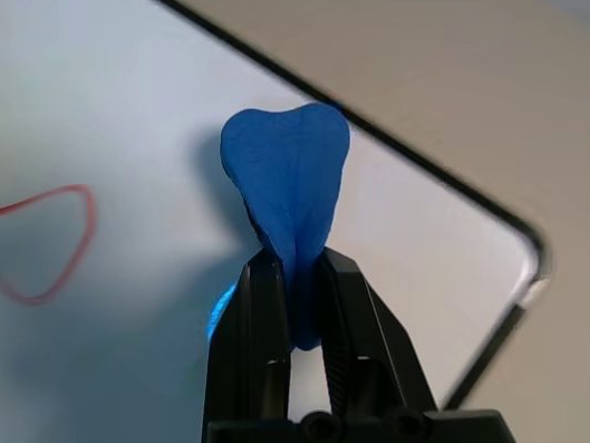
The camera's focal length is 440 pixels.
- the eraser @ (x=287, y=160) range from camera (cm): 13
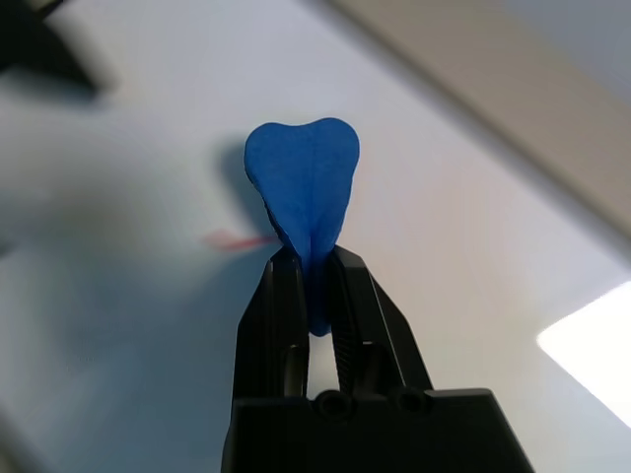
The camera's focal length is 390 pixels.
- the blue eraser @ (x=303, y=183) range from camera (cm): 13
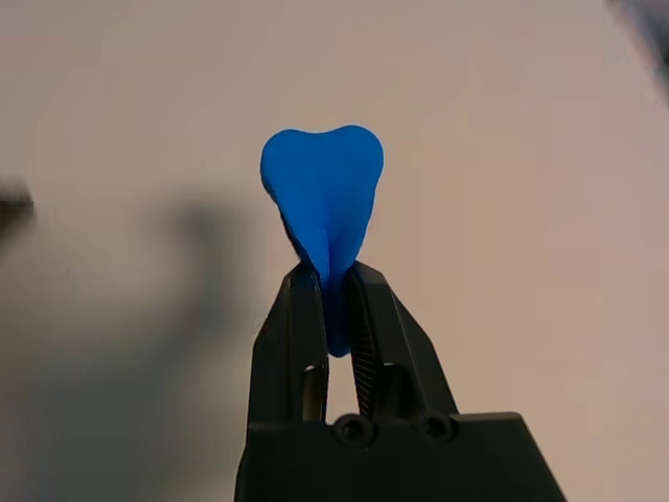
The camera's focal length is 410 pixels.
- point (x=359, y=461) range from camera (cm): 6
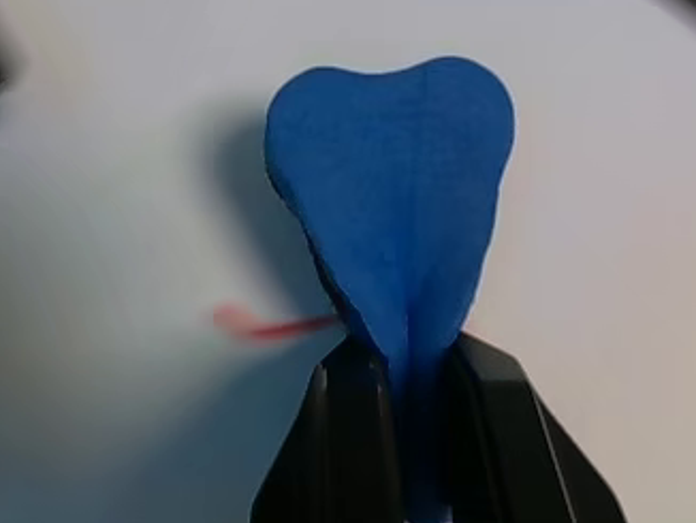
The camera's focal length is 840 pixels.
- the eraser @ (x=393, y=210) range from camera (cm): 13
